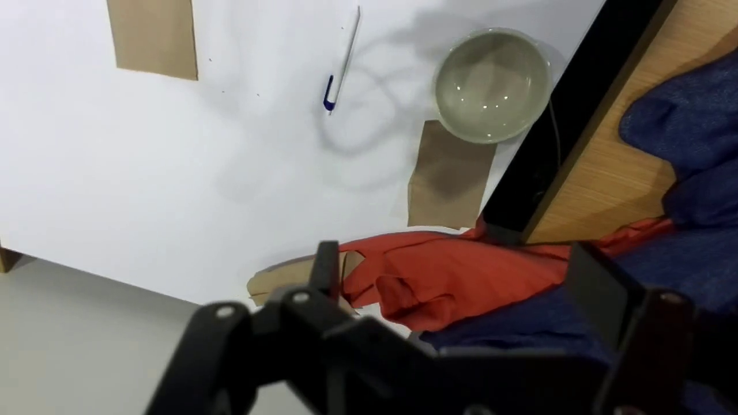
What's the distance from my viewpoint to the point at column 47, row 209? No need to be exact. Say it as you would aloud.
Seventy-one centimetres
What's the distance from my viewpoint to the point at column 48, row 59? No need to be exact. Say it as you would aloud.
Fifty-five centimetres
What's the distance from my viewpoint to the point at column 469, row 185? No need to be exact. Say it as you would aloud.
Sixty-one centimetres
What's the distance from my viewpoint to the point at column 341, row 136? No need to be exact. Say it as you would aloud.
Fifty-eight centimetres
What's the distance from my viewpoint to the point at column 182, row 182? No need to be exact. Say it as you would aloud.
Sixty-five centimetres
